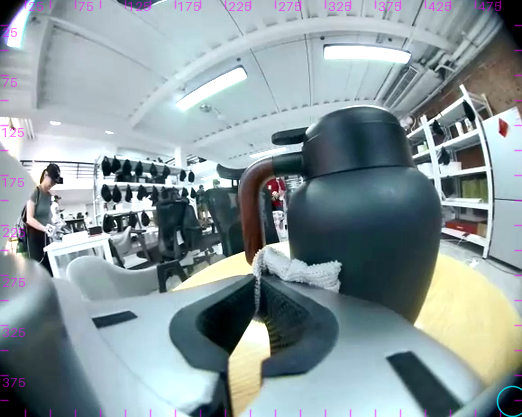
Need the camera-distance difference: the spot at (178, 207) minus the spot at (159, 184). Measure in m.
-0.73 metres
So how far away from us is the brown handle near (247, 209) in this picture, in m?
0.13 metres
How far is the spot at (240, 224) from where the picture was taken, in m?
0.92 metres
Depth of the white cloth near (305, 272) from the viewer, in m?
0.09 metres
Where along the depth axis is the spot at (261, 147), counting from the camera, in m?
4.55 metres
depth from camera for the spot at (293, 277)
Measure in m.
0.09 metres
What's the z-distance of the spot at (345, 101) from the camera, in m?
2.26 metres
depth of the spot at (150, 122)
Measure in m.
2.12 metres
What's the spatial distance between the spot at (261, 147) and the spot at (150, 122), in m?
3.40 metres
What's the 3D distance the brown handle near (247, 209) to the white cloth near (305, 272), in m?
0.07 metres
